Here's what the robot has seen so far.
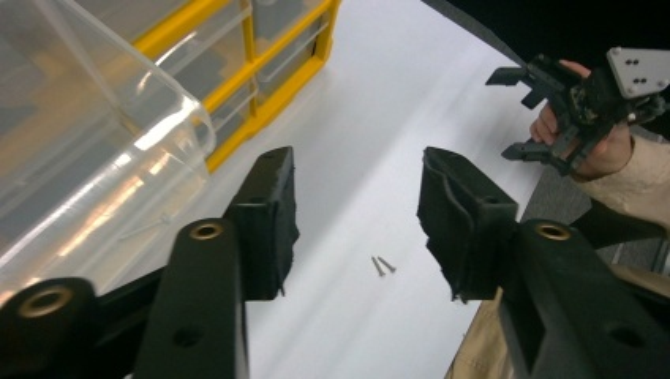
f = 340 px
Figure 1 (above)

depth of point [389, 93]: 0.478 metres
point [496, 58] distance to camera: 0.534 metres
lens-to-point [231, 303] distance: 0.057 metres
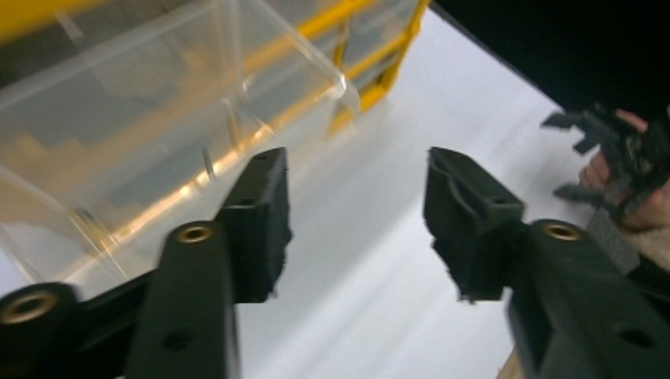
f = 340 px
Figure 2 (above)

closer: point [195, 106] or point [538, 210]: point [195, 106]
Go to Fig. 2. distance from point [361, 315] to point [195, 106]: 0.285 metres
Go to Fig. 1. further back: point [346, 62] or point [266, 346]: point [346, 62]
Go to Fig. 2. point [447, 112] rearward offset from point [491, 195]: 0.441 metres
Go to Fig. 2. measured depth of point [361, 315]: 0.382 metres
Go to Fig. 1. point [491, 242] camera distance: 0.082 metres
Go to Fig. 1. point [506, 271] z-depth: 0.081 metres
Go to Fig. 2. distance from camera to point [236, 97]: 0.217 metres
